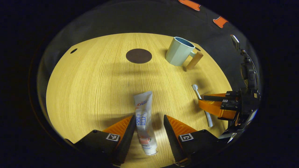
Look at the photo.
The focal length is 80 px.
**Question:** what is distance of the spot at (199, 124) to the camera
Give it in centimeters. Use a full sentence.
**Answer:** The spot at (199, 124) is at a depth of 15.5 centimeters.

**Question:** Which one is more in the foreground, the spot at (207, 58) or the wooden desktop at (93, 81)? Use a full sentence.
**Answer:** Of the two, the spot at (207, 58) and the wooden desktop at (93, 81), the one nearest the camera is the wooden desktop at (93, 81).

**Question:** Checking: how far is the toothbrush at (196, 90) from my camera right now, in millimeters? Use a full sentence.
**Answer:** The toothbrush at (196, 90) is at a depth of 202 millimeters.

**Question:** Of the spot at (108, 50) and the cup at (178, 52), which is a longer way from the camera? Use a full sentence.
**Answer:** Seen from the camera, of the spot at (108, 50) and the cup at (178, 52) the further one is the spot at (108, 50).

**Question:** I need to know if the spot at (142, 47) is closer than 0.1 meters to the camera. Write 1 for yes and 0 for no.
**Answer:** 0

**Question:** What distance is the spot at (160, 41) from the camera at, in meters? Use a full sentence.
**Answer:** In camera coordinates, the spot at (160, 41) has a depth of 0.329 meters.

